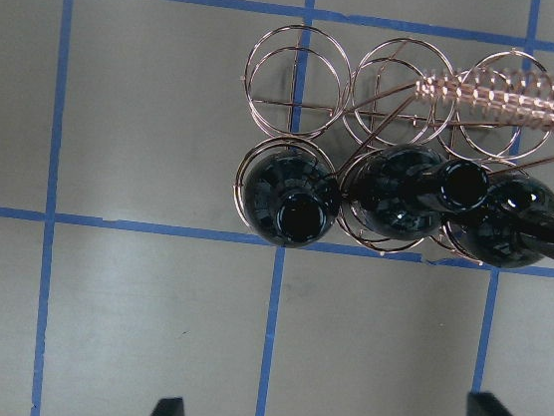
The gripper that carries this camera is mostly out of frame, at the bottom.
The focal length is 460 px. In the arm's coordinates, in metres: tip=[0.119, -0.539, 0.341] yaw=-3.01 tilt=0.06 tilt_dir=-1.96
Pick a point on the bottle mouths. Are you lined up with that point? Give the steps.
Bottle mouths: pixel (301, 216)
Going straight down, the gripper lands at: (290, 276)
Offset right in the picture ~ -0.002 m
Offset up in the picture ~ 0.064 m
Picture right, in the arm's axes = (cos(yaw), sin(yaw)) = (cos(-3.01), sin(-3.01)) = (-0.991, -0.131)
Picture up, in the arm's axes = (-sin(yaw), cos(yaw)) = (0.131, -0.991)
Move = offset right * picture right + offset up * picture up = -0.002 * (-0.991, -0.131) + 0.064 * (0.131, -0.991) = (0.010, -0.063) m
Goal = tip + move = (0.119, -0.539) + (0.010, -0.063) = (0.129, -0.602) m
Distance to move = sqrt(0.010**2 + (-0.063)**2) = 0.064 m
Lined up (within 0.02 m)? 0.064 >= 0.02, so no
